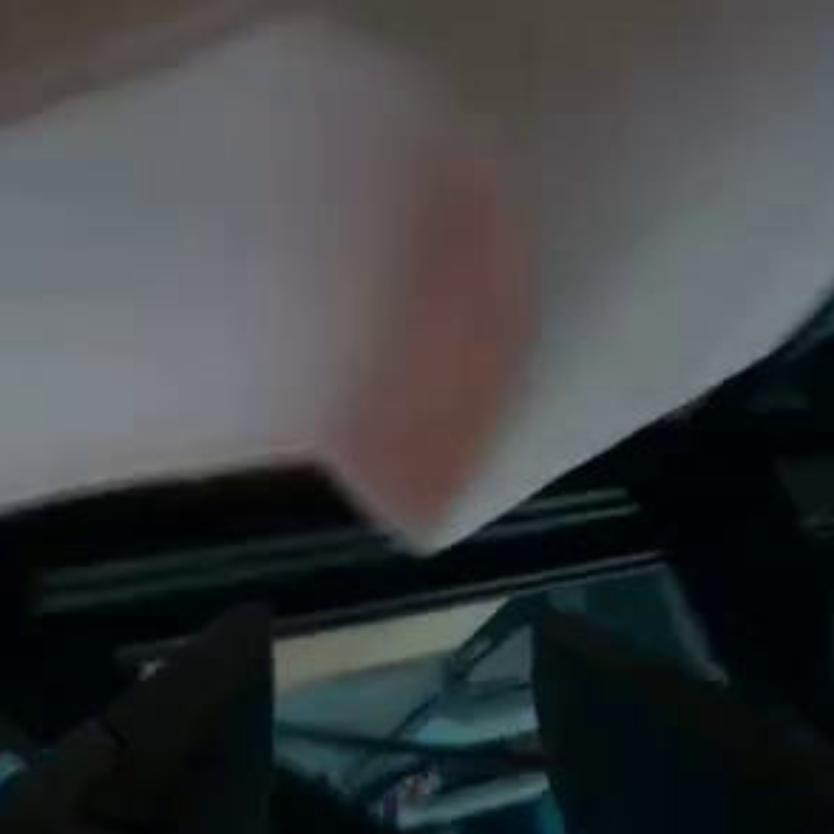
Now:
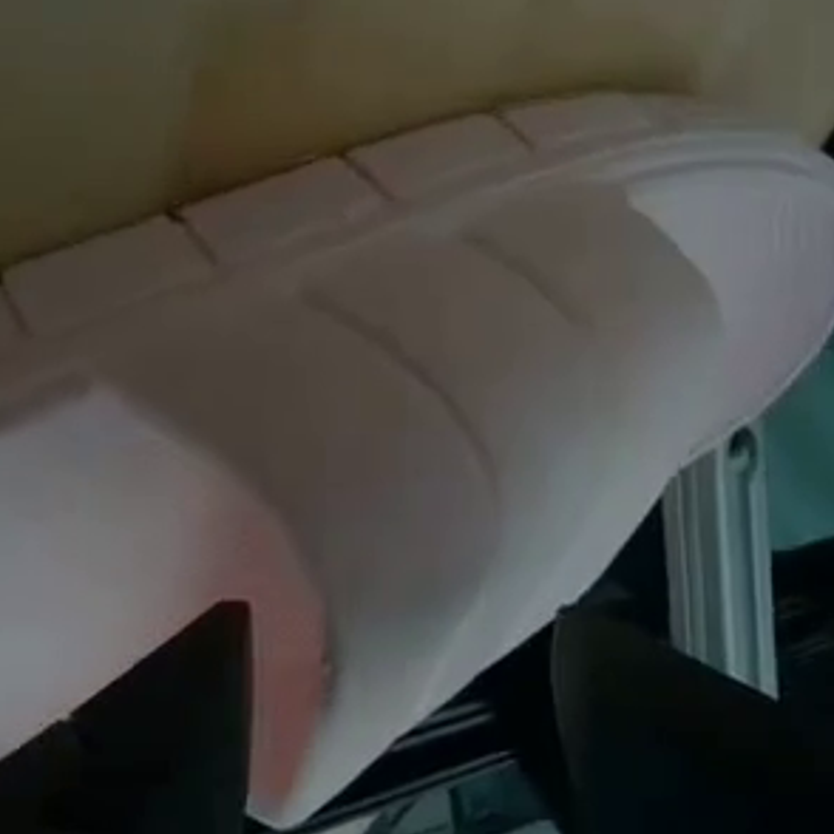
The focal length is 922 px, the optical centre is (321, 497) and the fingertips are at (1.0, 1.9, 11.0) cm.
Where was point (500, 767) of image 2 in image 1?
[635, 574]
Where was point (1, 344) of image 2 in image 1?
out of view
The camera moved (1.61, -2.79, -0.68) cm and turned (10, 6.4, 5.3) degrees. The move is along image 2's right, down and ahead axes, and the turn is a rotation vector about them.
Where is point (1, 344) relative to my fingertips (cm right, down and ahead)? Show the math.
Same point in image 1: out of view, so can't triangulate
Depth by eye ≈ 10.3 cm
Right of the camera = (x − centre x) × depth ÷ focal length = (1 − 321) × 10.3 ÷ 922 = -3.6 cm
Down from the camera = (y − centre y) × depth ÷ focal length = (344 − 497) × 10.3 ÷ 922 = -1.7 cm
Offset = (right, down, depth) − fingertips = (-3.6, -1.7, 10.3) − (1.0, 1.9, 11.0) = (-4.6, -3.6, -0.7) cm
Between the fingers? no
